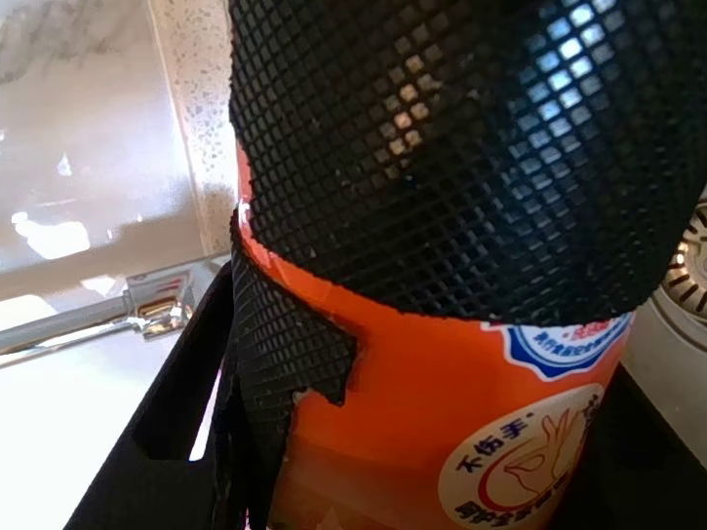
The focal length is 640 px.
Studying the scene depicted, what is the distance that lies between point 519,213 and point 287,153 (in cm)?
2.5

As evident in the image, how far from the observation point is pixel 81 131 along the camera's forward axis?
1.331 feet

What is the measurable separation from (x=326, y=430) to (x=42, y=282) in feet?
1.344

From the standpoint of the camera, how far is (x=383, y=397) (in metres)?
0.074

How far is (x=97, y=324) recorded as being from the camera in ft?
1.276

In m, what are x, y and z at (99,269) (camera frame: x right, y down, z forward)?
(-0.181, 0.003, 0.444)

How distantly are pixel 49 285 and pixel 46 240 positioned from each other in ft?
0.111

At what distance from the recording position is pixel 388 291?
6.8 cm

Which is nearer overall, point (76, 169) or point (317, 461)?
point (317, 461)

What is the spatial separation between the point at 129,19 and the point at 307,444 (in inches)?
15.11

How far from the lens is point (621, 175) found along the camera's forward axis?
2.44 inches

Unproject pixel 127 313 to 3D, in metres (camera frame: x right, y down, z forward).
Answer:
(-0.144, 0.031, 0.394)

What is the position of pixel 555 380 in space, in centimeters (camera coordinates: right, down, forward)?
(2.3, 1.3, 7.3)

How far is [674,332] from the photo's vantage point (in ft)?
1.421

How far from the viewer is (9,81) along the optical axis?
0.379 meters

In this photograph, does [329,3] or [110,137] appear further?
[110,137]

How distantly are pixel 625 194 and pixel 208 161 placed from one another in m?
0.408

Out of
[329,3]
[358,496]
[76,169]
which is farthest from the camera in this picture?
[76,169]

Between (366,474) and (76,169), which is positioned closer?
(366,474)

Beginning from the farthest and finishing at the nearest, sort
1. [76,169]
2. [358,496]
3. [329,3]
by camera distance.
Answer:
[76,169]
[358,496]
[329,3]

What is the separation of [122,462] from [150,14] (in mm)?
378

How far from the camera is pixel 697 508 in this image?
0.263ft

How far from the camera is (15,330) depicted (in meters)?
0.364
